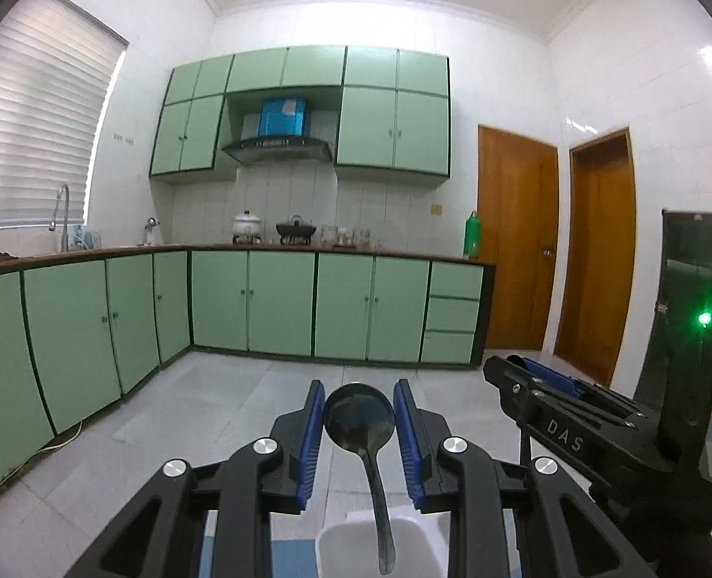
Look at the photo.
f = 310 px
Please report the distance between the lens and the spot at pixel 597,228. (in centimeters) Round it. 202 cm
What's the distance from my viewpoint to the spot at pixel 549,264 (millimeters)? 2453 mm
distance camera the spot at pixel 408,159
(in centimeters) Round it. 191 cm
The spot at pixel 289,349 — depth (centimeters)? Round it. 202 cm
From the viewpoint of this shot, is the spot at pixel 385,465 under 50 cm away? no
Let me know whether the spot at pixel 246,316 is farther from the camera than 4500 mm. no
